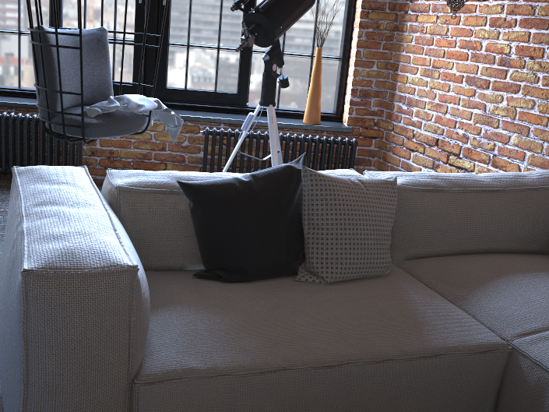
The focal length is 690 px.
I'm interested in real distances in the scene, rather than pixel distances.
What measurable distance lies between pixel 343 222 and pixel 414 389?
590mm

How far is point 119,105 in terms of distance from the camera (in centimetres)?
335

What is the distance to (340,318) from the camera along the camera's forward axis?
203 cm

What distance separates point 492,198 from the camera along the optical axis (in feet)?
9.17

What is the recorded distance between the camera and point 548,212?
2875 millimetres

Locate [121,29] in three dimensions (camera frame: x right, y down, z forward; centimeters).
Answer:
(-913, -1053, 4058)

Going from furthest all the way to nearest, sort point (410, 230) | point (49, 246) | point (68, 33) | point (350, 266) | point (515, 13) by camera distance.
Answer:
point (515, 13) → point (68, 33) → point (410, 230) → point (350, 266) → point (49, 246)

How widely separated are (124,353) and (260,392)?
1.23 ft

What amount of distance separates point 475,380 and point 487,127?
2.18 meters

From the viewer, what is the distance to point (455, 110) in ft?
13.6

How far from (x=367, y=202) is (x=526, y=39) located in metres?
1.78

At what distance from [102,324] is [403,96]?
3.51 m

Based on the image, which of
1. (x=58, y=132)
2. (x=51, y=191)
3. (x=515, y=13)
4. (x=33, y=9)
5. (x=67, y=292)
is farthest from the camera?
(x=33, y=9)

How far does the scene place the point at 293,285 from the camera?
2.22 metres

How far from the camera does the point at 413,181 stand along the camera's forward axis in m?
2.73

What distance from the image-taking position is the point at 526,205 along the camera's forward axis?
2839mm

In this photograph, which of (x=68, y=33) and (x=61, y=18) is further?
(x=61, y=18)

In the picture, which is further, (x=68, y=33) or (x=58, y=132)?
(x=58, y=132)

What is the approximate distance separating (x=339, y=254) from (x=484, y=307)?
0.50 meters

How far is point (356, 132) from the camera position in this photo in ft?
16.3

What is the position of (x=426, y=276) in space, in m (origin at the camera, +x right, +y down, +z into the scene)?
(0.55, 0.25, 2.53)

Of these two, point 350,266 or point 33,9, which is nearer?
point 350,266

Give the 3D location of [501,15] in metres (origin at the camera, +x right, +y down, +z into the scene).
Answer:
(1.22, -1.03, 3.78)
